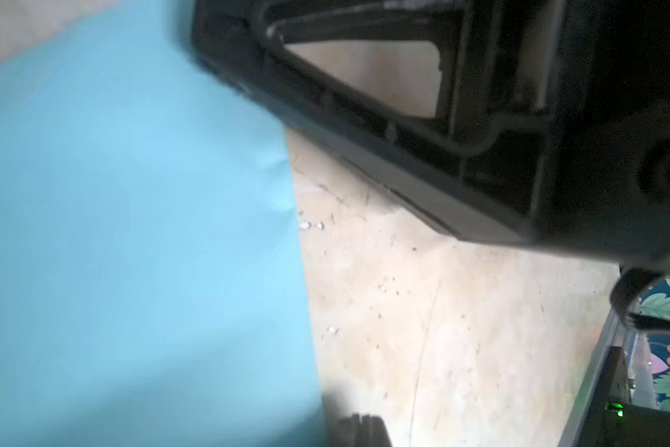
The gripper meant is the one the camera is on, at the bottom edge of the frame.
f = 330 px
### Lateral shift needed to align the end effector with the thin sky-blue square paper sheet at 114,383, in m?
left 0.048

